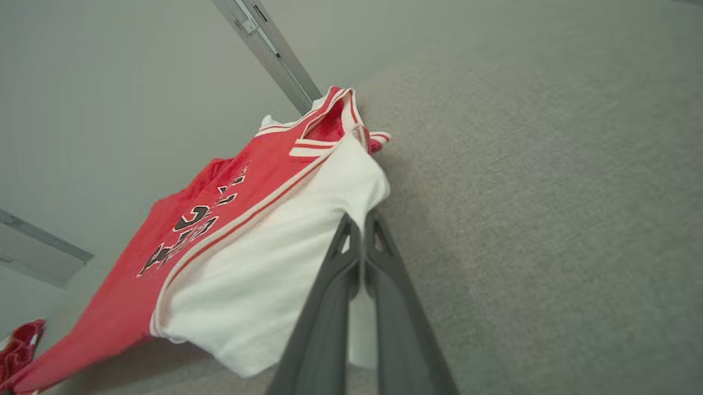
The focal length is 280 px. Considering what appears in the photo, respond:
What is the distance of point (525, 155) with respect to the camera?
0.590ft

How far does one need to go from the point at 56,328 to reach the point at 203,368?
0.386 meters

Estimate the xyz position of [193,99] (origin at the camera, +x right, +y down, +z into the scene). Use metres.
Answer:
(-0.383, -0.238, 0.666)

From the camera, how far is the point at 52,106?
2.088 ft

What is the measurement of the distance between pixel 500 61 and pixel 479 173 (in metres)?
0.145

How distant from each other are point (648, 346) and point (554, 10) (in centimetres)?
32.3

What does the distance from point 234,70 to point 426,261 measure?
654 mm

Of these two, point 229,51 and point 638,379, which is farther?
point 229,51

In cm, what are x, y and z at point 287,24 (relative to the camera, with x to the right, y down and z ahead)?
(-13.8, -37.3, 58.9)

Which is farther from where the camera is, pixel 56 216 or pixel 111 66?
pixel 56 216

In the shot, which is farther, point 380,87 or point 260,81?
point 260,81

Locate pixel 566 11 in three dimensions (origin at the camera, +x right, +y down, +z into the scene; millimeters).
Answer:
(217, -188, 267)

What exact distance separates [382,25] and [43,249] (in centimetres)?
131.3

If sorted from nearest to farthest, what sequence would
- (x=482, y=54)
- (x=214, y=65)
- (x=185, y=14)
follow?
(x=482, y=54) < (x=185, y=14) < (x=214, y=65)

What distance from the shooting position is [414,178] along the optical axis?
21.3 cm

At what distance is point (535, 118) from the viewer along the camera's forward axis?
7.68 inches

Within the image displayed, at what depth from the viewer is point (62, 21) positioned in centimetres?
53.0

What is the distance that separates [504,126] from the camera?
20.4cm

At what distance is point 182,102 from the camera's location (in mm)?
666

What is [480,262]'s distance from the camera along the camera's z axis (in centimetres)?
15.3

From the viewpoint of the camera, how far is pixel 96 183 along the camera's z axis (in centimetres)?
79.4

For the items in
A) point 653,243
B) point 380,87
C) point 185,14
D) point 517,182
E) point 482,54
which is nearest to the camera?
point 653,243

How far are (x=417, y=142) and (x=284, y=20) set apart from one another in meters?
0.519
